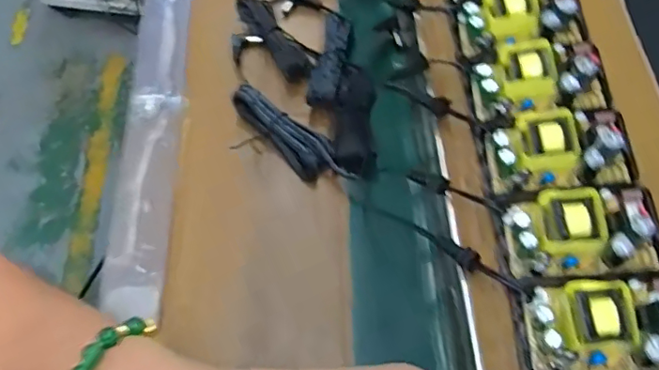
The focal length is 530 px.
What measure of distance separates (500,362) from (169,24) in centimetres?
31.7

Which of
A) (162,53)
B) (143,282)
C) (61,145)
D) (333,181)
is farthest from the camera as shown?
(61,145)

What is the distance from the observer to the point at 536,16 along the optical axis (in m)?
0.279

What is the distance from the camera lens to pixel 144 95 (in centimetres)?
35.7

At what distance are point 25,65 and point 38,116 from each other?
0.187m

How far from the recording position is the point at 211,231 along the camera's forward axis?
317 mm

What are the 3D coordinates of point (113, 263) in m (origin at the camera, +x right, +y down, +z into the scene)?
(-0.120, 0.044, 0.302)

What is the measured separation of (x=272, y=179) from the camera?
334mm

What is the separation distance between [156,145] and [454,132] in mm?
185

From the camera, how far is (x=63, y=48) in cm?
139.6

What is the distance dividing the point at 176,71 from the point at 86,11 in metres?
1.179

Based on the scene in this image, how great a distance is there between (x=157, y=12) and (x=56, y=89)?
3.663 feet

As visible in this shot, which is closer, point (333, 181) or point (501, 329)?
point (501, 329)

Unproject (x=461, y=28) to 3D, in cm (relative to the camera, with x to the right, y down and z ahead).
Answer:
(7.7, -9.2, 31.0)

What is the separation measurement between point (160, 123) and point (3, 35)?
1339 mm

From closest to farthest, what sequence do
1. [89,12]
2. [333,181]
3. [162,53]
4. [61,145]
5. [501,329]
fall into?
[501,329] < [333,181] < [162,53] < [61,145] < [89,12]

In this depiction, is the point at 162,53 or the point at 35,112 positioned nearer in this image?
the point at 162,53

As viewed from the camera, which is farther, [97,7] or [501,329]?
[97,7]

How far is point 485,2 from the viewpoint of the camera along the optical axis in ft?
0.982

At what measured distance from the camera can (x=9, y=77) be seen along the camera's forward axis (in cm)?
134.9

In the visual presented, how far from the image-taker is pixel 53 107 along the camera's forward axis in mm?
1297

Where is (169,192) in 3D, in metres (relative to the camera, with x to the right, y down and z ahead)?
(-0.096, 0.004, 0.324)

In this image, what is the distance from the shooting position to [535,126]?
0.252 metres
